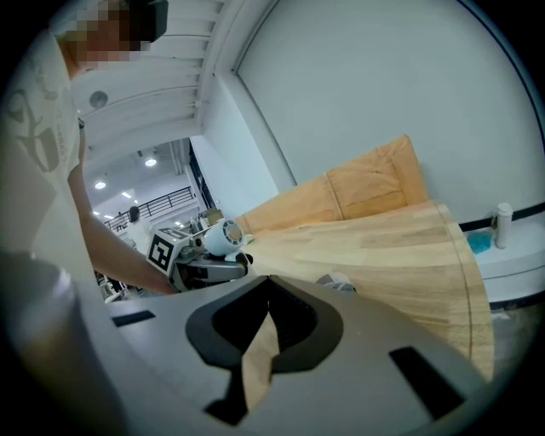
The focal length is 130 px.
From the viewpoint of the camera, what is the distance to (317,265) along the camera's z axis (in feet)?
1.190

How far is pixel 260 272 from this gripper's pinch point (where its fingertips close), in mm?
412

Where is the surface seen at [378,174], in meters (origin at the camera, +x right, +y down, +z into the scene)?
(0.445, -0.168, 0.434)

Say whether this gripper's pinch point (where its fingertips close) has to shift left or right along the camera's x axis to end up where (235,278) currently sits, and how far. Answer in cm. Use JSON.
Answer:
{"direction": "left", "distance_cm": 5.2}

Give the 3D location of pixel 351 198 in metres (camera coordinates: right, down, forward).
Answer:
(0.386, -0.080, 0.565)

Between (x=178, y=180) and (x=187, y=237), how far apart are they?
6.449 meters

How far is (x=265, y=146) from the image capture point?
101.4cm

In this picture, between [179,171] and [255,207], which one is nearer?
[255,207]

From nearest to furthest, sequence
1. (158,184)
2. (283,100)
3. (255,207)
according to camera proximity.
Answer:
(283,100), (255,207), (158,184)

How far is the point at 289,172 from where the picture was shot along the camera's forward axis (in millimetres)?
1093

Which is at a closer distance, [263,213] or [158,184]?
[263,213]

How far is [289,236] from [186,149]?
5696 millimetres

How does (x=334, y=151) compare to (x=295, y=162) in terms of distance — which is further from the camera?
(x=295, y=162)

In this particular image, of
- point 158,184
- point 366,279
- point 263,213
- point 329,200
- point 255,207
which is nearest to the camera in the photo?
point 366,279

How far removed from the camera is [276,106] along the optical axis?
34.90 inches

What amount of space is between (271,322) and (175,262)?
21.9cm

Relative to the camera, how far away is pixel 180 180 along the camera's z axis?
506.3 centimetres

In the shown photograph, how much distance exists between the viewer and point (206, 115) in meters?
1.518

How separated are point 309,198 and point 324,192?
0.115m

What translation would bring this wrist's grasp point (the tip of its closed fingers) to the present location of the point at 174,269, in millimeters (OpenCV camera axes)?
(-155, 38, 71)

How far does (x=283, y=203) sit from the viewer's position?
3.160ft

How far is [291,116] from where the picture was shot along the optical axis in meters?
0.834

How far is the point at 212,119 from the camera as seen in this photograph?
4.631ft

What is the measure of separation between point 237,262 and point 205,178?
3042 mm

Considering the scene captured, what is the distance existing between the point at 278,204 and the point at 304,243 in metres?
0.490

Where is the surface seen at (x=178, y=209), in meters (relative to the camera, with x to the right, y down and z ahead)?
(-4.109, -0.274, 4.981)

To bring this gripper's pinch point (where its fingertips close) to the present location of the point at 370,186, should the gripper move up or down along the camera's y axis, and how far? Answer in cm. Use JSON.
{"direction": "up", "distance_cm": 17.7}
